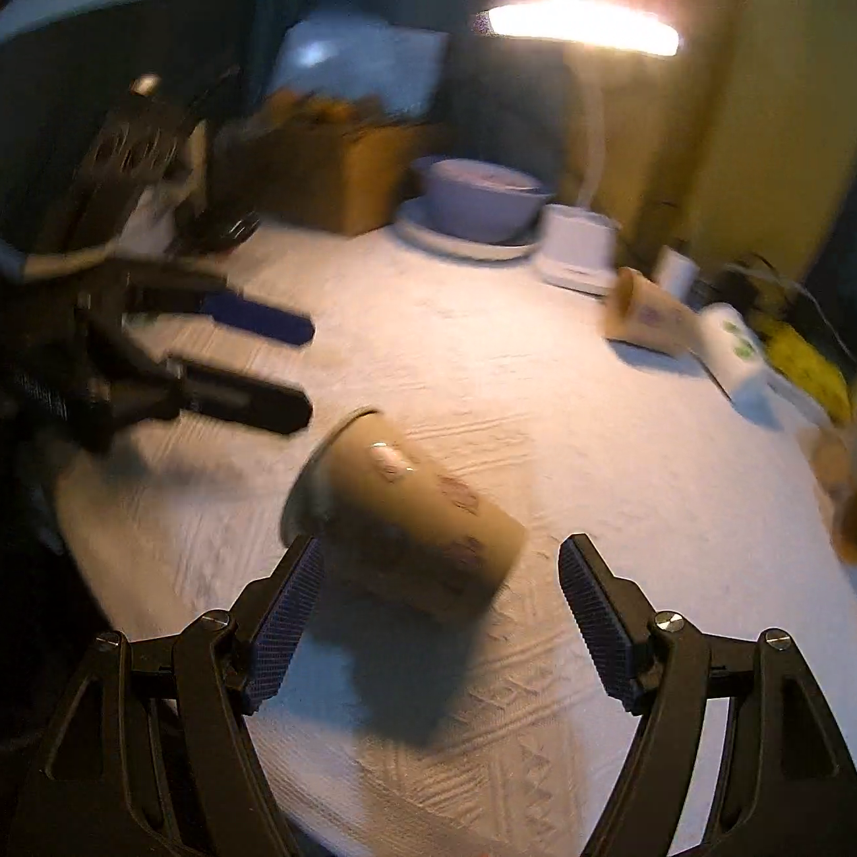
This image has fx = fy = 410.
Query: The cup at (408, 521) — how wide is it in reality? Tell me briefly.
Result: Just about 2.2 inches.
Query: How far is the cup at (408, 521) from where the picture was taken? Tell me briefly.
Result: 5.4 inches or so.
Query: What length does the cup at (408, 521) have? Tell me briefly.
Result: Best guess, 3.3 inches.
